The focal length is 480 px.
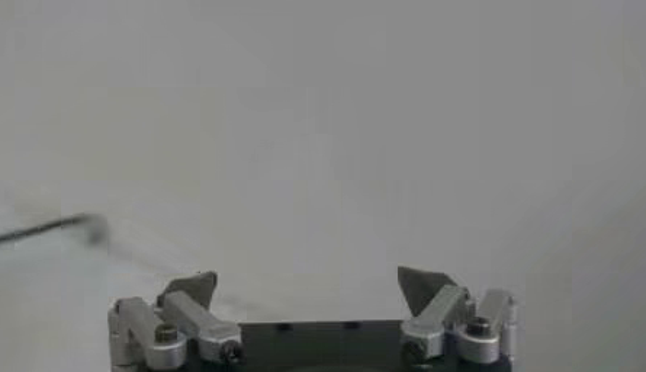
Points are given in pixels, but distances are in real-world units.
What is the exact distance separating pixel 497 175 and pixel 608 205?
3.33 inches

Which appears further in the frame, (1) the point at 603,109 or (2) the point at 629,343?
(2) the point at 629,343

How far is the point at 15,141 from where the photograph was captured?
52.4 cm

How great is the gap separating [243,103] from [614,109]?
11.57 inches

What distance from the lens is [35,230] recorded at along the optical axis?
1.711 ft

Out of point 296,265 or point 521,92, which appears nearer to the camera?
point 521,92

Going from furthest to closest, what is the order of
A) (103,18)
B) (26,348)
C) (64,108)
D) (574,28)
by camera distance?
(64,108) → (103,18) → (26,348) → (574,28)

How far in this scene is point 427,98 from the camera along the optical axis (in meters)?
0.386

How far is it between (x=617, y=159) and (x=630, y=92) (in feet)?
0.163

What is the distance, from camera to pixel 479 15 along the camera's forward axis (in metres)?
0.355

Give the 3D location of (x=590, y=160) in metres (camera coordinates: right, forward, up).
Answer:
(0.201, 0.371, 0.019)

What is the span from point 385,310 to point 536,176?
0.185 meters

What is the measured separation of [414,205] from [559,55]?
0.160 m

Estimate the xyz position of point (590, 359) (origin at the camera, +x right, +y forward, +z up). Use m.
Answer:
(0.230, 0.426, -0.150)

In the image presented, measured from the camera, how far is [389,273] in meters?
0.450

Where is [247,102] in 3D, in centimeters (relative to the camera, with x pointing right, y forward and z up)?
(-6.9, 42.8, 7.5)

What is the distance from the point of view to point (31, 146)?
0.519 meters

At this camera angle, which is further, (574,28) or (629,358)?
(629,358)

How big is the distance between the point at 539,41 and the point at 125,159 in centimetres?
39.6

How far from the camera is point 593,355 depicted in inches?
16.66

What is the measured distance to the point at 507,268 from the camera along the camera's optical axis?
417mm

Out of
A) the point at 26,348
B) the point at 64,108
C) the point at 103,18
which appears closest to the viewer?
the point at 26,348

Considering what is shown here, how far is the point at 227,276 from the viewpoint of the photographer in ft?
1.655
